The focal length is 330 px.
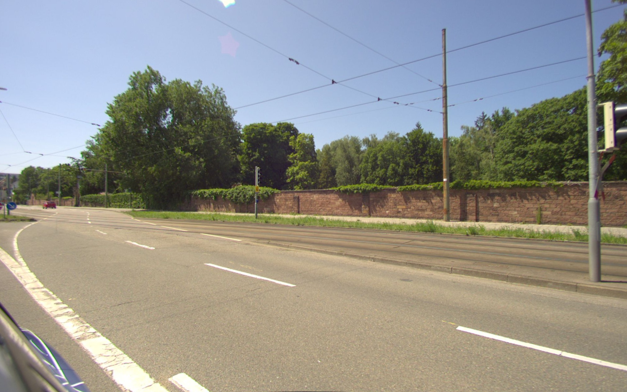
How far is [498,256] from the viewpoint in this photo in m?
8.37

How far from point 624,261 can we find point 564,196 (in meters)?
9.50

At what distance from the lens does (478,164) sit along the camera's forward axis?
69.9 meters

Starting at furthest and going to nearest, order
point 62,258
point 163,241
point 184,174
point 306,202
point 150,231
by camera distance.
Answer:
point 184,174 > point 306,202 > point 150,231 > point 163,241 > point 62,258

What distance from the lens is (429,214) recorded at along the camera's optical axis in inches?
782

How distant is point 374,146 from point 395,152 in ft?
30.3

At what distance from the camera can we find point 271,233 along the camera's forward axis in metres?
14.8

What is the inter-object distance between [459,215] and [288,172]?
62034mm

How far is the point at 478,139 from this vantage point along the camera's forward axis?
68.6 m

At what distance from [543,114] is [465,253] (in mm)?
50120

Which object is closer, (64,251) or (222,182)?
(64,251)

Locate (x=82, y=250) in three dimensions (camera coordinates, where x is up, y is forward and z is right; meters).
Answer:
(-1.63, 9.87, -6.86)

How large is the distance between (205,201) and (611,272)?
35312 millimetres

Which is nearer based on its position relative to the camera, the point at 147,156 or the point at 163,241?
the point at 163,241

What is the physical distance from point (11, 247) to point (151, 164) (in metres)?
32.4

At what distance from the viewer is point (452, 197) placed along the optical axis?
1897 cm

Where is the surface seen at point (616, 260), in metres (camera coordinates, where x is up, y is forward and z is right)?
(-1.50, 7.69, 7.26)

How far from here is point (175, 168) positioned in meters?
39.7

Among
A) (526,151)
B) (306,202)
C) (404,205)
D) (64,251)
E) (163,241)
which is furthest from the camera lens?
(526,151)

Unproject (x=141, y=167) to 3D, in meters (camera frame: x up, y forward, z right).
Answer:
(3.66, 44.24, -22.75)

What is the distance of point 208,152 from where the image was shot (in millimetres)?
40849

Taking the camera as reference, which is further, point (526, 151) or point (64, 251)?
point (526, 151)

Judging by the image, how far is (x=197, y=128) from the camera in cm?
4037
